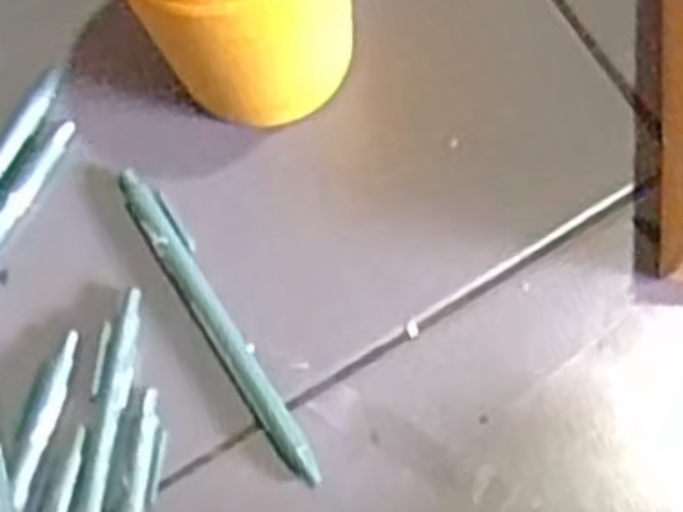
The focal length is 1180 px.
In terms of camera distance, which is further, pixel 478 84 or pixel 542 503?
pixel 478 84

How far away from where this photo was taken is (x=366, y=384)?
1.487 ft

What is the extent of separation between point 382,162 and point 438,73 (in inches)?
1.76

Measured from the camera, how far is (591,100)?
1.562ft

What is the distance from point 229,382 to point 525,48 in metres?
0.18

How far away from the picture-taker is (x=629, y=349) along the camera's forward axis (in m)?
0.45

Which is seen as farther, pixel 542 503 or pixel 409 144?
pixel 409 144

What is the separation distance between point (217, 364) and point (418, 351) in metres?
0.08

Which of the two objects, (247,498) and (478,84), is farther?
(478,84)

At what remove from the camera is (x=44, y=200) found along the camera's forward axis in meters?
0.48

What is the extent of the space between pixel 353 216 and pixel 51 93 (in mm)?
134

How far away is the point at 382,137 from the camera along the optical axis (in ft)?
1.59

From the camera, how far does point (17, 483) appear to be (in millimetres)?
444

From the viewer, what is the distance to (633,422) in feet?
1.45

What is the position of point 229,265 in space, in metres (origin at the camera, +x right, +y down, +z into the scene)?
(-0.043, 0.004, 0.467)

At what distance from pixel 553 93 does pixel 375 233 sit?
3.68 inches

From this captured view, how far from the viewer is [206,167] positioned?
18.93 inches

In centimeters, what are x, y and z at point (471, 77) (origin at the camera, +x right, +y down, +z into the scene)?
(5.4, -7.4, 48.7)

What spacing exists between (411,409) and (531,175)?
0.348 feet

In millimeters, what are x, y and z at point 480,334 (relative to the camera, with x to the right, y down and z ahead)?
(54, 31, 456)

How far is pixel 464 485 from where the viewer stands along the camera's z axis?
1.446ft
